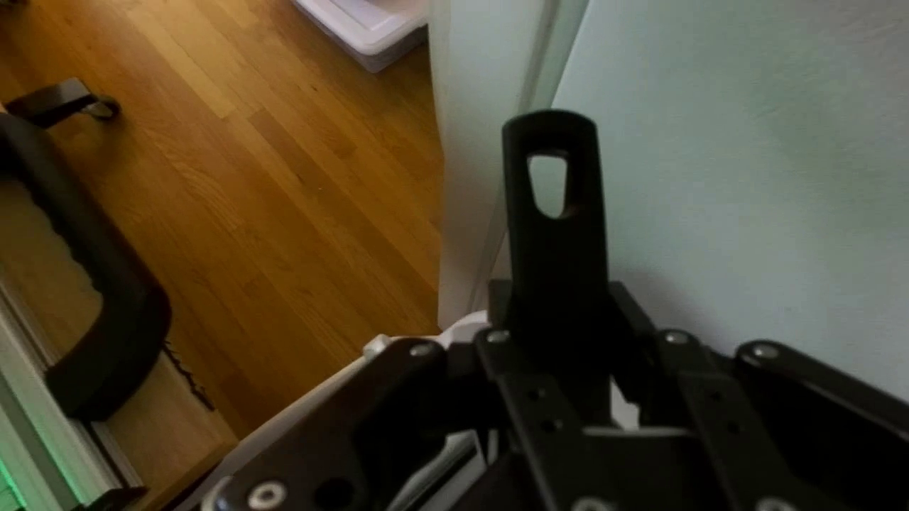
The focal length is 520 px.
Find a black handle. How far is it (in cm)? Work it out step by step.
Position in the image: (559, 275)
Edge pixels: (547, 111), (563, 312)
Apparent size = sqrt((563 - 547)^2 + (312 - 111)^2) = 202 px
Physical size: about 5.9 cm
Depth = focal length * physical size / apparent size = 520 * 5.9 / 202 = 15.2 cm
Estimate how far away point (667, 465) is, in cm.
8.8
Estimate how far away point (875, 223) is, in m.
0.208
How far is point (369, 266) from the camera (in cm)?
132.1
